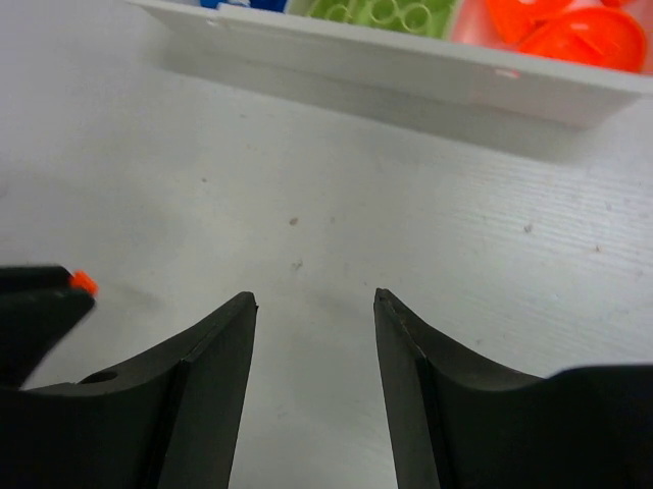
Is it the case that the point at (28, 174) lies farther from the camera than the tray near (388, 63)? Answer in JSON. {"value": true}
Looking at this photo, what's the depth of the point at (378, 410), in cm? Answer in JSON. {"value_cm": 22.1}
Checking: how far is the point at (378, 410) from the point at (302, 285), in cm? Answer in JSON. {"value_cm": 8.1}
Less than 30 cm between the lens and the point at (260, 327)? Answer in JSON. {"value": true}
